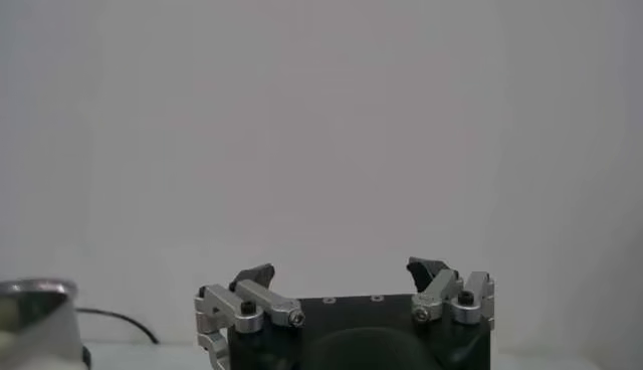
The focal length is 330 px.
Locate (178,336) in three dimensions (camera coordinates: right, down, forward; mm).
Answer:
(-274, 271, 616)

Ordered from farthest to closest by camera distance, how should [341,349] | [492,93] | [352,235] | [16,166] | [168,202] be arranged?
1. [16,166]
2. [168,202]
3. [352,235]
4. [492,93]
5. [341,349]

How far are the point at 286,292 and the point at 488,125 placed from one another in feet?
1.32

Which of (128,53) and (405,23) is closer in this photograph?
(405,23)

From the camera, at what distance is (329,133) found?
0.50 metres

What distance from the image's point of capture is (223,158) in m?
0.54

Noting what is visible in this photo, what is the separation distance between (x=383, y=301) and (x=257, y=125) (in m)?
0.41

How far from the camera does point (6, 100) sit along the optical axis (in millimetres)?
631

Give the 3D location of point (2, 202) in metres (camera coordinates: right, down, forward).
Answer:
(-0.654, 0.023, 0.666)

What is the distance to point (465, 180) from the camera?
468mm

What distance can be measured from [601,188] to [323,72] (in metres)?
0.41

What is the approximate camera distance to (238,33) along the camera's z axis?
1.681ft

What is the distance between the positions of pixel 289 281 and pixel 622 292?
1.578 ft

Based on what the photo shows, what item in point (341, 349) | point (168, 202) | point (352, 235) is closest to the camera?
point (341, 349)

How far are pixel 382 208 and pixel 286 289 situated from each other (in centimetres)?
21.2

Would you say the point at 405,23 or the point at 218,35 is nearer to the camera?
the point at 405,23

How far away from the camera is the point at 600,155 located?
429 millimetres

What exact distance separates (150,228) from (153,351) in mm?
229

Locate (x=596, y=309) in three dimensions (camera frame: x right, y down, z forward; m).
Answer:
(0.386, 0.167, 0.465)

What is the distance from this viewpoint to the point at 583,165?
0.43m

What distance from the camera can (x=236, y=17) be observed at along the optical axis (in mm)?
511

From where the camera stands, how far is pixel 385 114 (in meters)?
0.47

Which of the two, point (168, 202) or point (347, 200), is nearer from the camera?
point (347, 200)
